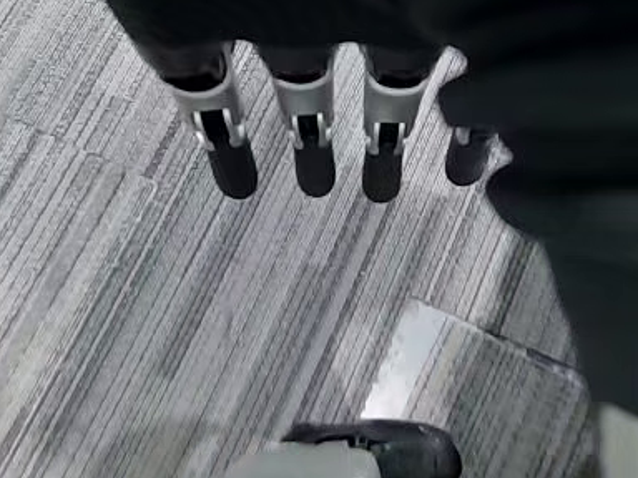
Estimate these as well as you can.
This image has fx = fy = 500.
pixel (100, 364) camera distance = 54.0 cm
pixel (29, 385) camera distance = 53.7 cm
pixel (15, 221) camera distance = 55.8 cm
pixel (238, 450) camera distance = 52.8 cm
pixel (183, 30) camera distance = 8.6 cm
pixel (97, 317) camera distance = 54.6 cm
